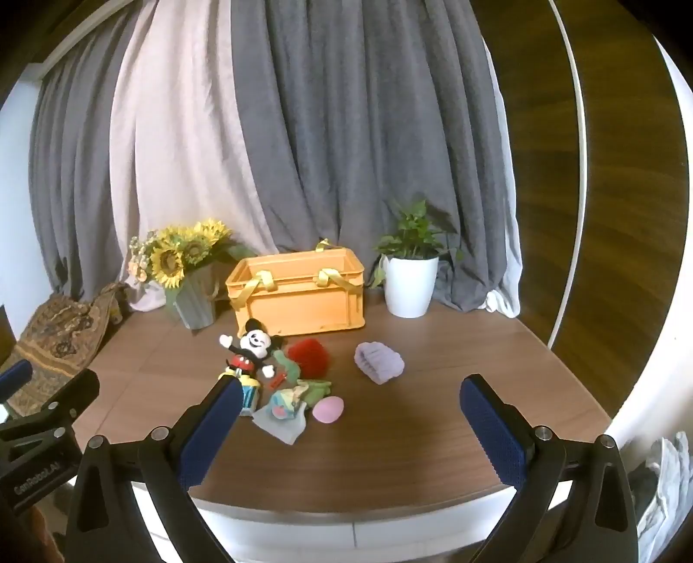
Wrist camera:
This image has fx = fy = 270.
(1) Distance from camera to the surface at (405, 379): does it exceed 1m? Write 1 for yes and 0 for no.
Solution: 0
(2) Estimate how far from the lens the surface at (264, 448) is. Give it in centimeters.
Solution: Approximately 31.9cm.
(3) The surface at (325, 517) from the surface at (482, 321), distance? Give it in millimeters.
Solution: Approximately 556mm.
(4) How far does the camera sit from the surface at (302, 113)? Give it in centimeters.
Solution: Approximately 52.7cm.
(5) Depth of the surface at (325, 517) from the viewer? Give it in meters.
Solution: Approximately 0.230m.
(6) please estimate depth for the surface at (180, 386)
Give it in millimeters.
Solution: Approximately 418mm.
